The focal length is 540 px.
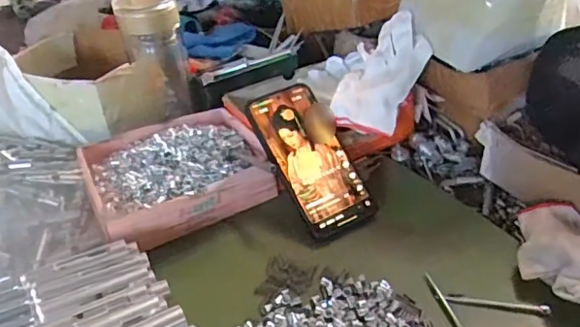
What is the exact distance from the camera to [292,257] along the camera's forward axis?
1.650 feet

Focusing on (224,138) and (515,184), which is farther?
(224,138)

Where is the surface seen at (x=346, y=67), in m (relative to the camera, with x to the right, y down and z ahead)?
(0.072, -0.122, 0.687)

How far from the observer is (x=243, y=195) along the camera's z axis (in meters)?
0.549

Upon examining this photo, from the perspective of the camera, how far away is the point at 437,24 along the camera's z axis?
560 millimetres

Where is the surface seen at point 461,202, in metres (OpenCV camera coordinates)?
(0.174, 0.040, 0.545)

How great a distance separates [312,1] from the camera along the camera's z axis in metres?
0.709

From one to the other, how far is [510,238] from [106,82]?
46.6 cm

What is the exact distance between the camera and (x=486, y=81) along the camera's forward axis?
0.553 m

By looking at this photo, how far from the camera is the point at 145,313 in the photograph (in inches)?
15.84

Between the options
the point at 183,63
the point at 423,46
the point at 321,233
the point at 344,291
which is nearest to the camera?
the point at 344,291

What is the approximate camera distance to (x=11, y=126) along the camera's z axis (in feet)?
2.165

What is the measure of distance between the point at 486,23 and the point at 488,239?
20.7 centimetres

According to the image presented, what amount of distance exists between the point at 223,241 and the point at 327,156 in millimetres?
133

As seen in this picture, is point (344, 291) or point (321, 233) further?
point (321, 233)

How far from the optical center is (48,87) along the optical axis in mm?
647

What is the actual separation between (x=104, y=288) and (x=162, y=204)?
0.101m

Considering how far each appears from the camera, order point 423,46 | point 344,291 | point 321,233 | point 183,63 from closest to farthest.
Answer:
point 344,291, point 321,233, point 423,46, point 183,63

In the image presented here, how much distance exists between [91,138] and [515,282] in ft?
1.635

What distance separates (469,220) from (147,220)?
1.001 ft

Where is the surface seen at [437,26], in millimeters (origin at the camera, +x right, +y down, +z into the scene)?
(155, -143, 561)

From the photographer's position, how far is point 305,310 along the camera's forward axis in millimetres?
452

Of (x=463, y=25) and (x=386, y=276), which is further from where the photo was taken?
(x=463, y=25)
